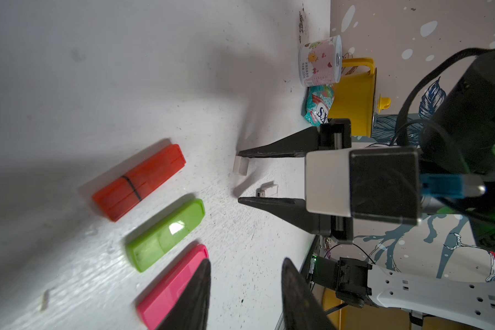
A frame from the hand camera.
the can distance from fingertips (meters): 0.34
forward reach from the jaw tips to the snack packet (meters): 0.33
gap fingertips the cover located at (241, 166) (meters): 0.11
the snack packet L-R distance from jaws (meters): right by 0.15
